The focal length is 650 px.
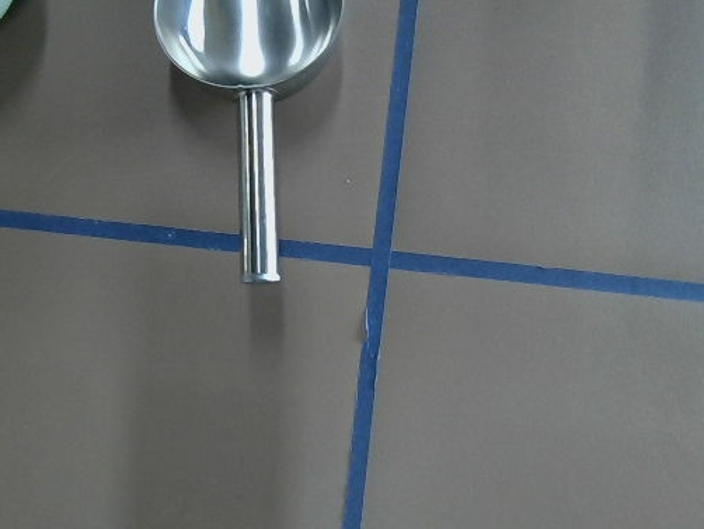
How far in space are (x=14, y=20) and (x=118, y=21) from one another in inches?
2.40

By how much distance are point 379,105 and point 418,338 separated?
131 mm

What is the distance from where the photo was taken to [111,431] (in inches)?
14.17

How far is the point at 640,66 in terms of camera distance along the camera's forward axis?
1.180ft

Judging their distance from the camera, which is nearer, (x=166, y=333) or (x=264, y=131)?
(x=264, y=131)

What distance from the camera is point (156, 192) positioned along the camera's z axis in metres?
0.360

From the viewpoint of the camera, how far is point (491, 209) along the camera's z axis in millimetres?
360

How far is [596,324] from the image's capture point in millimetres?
359

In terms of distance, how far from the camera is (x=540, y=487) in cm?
35.9

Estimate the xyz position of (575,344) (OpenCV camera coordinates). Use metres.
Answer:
(0.121, 0.043, 0.359)

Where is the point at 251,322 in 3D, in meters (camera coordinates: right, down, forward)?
(-0.056, 0.032, 0.360)

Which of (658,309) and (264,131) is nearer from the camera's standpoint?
(264,131)

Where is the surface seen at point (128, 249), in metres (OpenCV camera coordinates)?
(-0.126, -0.009, 0.360)

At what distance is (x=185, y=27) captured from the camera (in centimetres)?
33.0

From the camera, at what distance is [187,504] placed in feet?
1.180

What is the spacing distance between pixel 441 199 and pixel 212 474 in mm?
197

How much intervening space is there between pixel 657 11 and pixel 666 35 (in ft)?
0.047

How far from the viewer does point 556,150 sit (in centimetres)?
36.0

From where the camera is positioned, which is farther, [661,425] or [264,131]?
[661,425]

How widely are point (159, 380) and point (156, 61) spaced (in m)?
0.181

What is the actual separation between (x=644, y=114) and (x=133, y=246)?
0.292 metres
